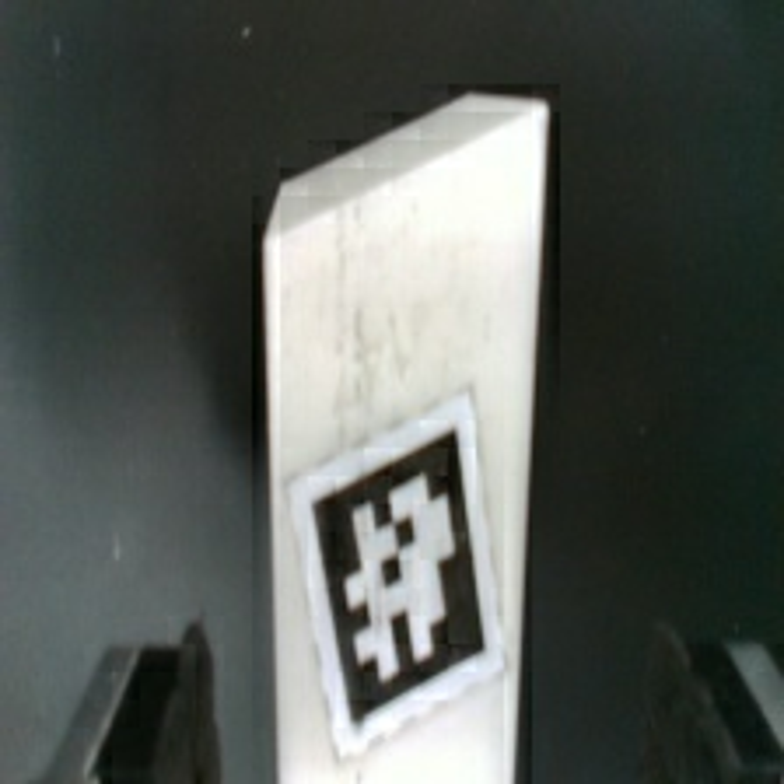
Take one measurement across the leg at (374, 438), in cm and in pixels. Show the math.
True size ≈ 3.4 cm
Edges: (269, 434), (528, 446)
Size in pixels = √((528 − 269)² + (446 − 434)²) = 259 px
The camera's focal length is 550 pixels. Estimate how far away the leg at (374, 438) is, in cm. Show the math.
Depth = focal length × true size ÷ size in pixels = 550 × 3.4 ÷ 259 = 7.2 cm
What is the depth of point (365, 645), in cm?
7.6
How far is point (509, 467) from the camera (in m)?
0.07
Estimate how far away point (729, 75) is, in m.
0.11
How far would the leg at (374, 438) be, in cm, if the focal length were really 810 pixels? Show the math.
Depth = focal length × true size ÷ size in pixels = 810 × 3.4 ÷ 259 = 10.6 cm
